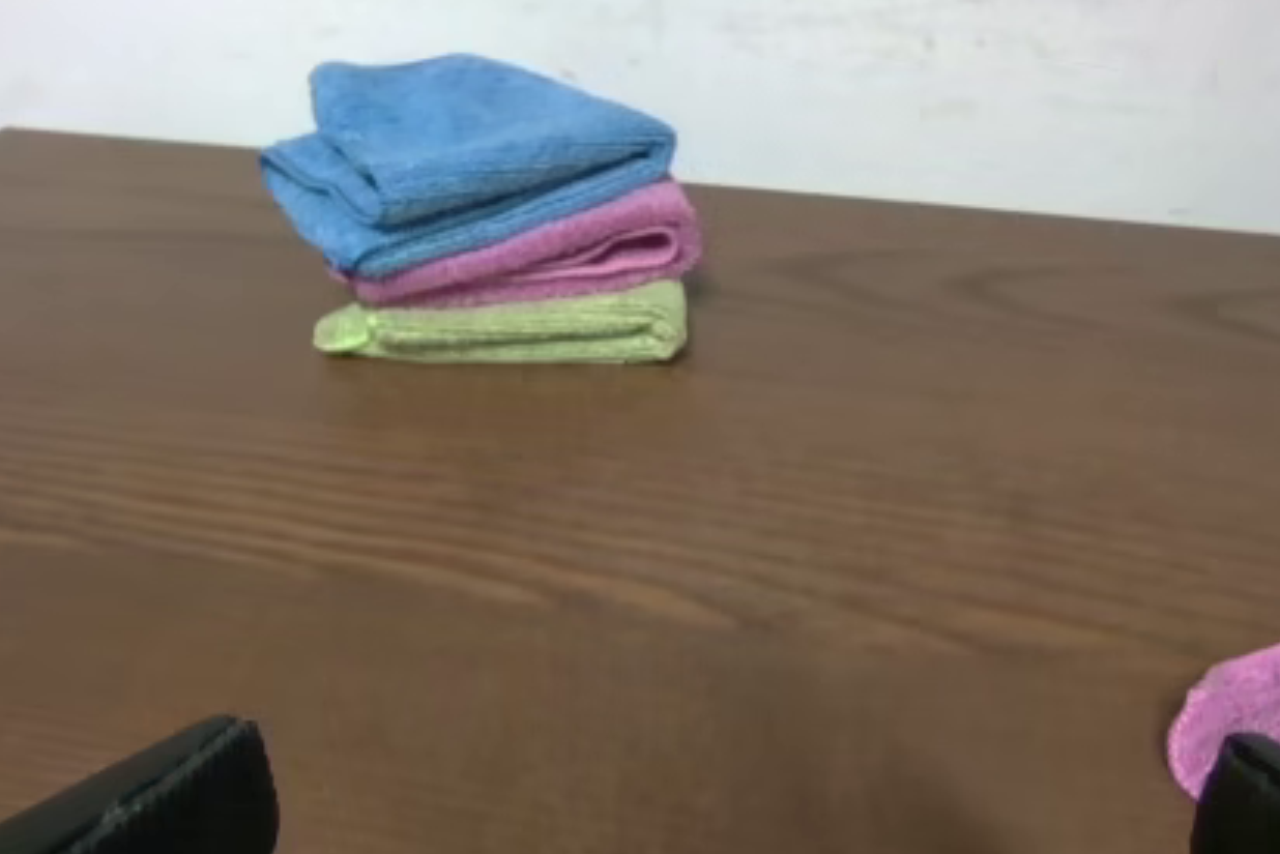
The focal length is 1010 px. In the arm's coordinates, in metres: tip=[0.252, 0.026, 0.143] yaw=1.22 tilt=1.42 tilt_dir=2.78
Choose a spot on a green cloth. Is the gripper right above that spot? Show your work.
Green cloth: at (619, 327)
Spot straight below the gripper: below the image
Gap right in the image: about -0.042 m
Gap up in the image: about 0.319 m
Image right, in the arm's axes = (cos(yaw), sin(yaw)) = (cos(1.22), sin(1.22)) = (0.344, 0.939)
Image up, in the arm's axes = (-sin(yaw), cos(yaw)) = (-0.939, 0.344)
Move = gap right * image right + gap up * image up = -0.042 * (0.344, 0.939) + 0.319 * (-0.939, 0.344) = (-0.314, 0.070) m
New position = tip + move = (0.252, 0.026) + (-0.314, 0.070) = (-0.062, 0.096) m
Distance to move = sqrt((-0.314)^2 + 0.070^2) = 0.322 m
Lined up (within 0.02 m)? 0.322 >= 0.02, so no
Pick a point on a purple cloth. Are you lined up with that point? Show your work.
Purple cloth: at (619, 246)
Spot straight below the gripper: below the image
Gap right in the image: about -0.045 m
Gap up in the image: about 0.356 m
Image right, in the arm's axes = (cos(yaw), sin(yaw)) = (cos(1.22), sin(1.22)) = (0.344, 0.939)
Image up, in the arm's axes = (-sin(yaw), cos(yaw)) = (-0.939, 0.344)
Move = gap right * image right + gap up * image up = -0.045 * (0.344, 0.939) + 0.356 * (-0.939, 0.344) = (-0.350, 0.080) m
New position = tip + move = (0.252, 0.026) + (-0.350, 0.080) = (-0.098, 0.106) m
Distance to move = sqrt((-0.350)^2 + 0.080^2) = 0.359 m
Lined up (within 0.02 m)? 0.359 >= 0.02, so no
